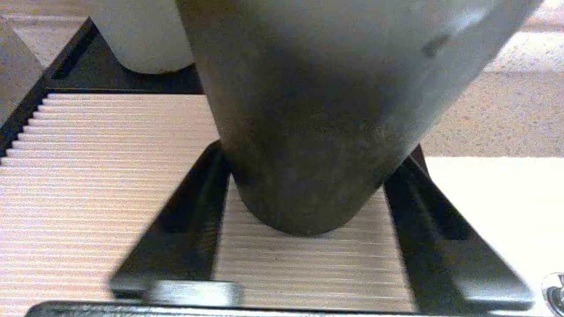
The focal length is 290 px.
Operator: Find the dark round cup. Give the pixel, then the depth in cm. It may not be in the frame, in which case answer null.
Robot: (309, 109), 7.3 cm
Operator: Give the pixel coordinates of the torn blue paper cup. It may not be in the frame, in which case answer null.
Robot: null
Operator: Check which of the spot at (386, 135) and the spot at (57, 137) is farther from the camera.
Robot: the spot at (57, 137)
